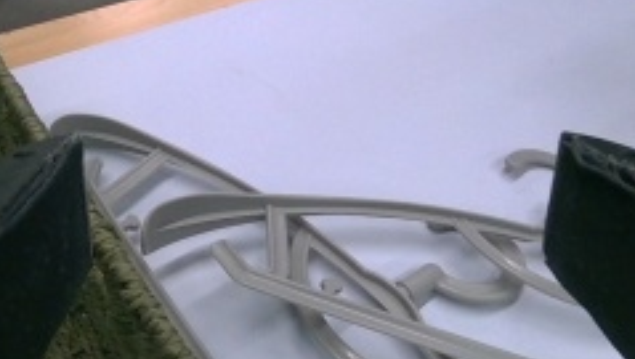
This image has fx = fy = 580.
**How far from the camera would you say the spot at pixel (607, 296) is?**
89 mm

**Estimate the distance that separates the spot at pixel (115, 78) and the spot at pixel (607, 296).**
388 mm

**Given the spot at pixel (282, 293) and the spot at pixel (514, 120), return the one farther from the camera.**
the spot at pixel (514, 120)

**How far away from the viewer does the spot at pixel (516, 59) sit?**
495 mm

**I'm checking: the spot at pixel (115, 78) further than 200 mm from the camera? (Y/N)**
Y

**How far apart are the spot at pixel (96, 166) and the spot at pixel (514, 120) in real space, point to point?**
291 mm

